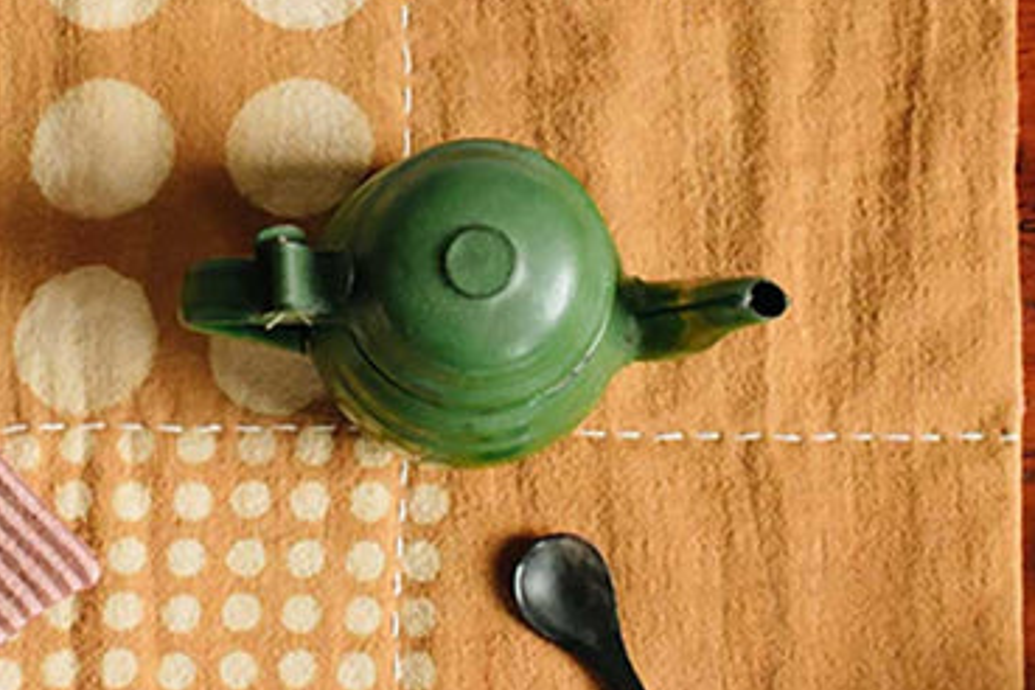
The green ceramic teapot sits 37.8 in from the camera.
